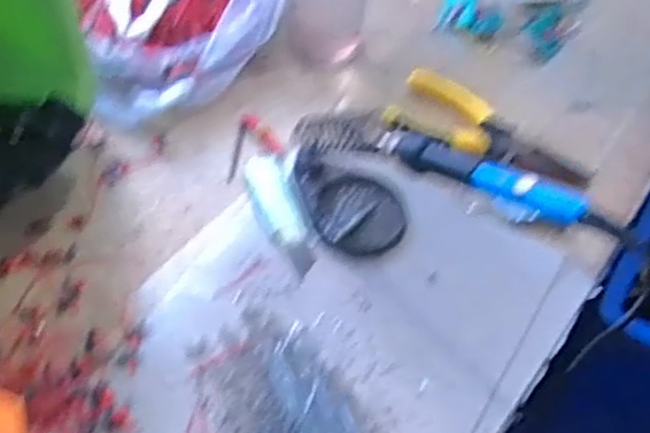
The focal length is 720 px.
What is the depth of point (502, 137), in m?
0.549
